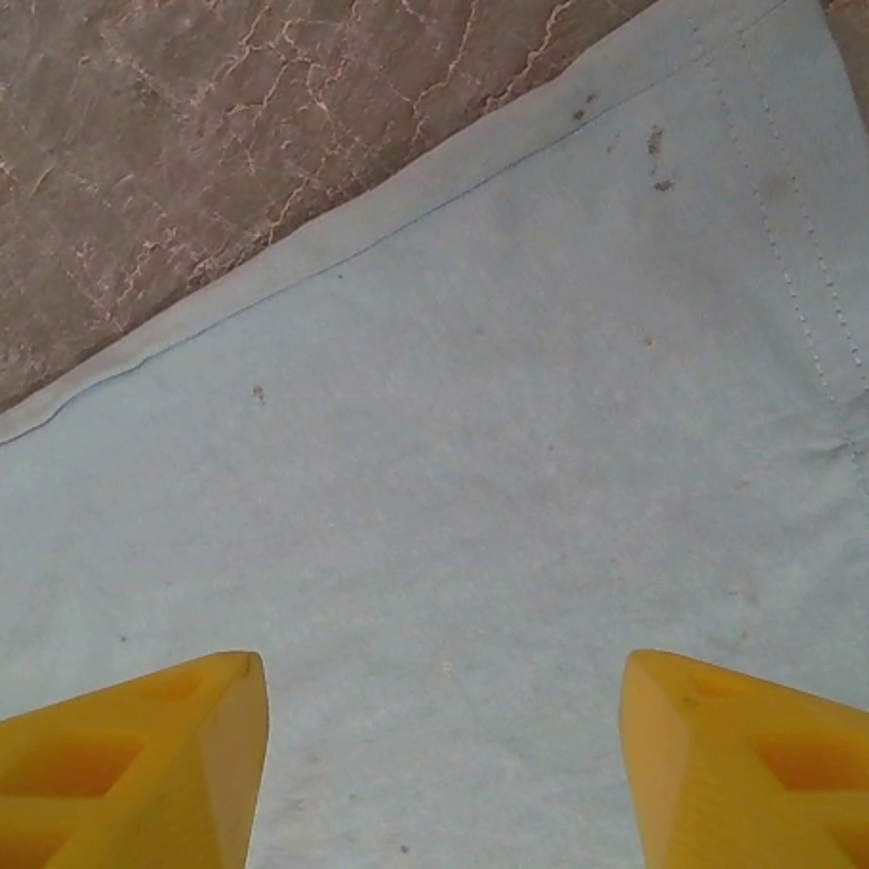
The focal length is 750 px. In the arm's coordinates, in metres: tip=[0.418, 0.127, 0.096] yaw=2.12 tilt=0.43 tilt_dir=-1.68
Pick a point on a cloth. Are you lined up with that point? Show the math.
Cloth: at (608, 387)
Where the gripper would land: (562, 503)
Gap right in the picture ≈ 0.009 m
Gap up in the picture ≈ 0.026 m
Picture right, in the arm's axes = (cos(yaw), sin(yaw)) = (cos(2.12), sin(2.12)) = (-0.522, 0.853)
Picture up, in the arm's axes = (-sin(yaw), cos(yaw)) = (-0.853, -0.522)
Move = gap right × picture right + gap up × picture up = 0.009 × (-0.522, 0.853) + 0.026 × (-0.853, -0.522) = (-0.027, -0.006) m
Goal = tip + move = (0.418, 0.127) + (-0.027, -0.006) = (0.391, 0.121) m
Distance to move = √((-0.027)² + (-0.006)²) = 0.028 m
Lined up (within 0.02 m)? 0.028 ≥ 0.02, so no
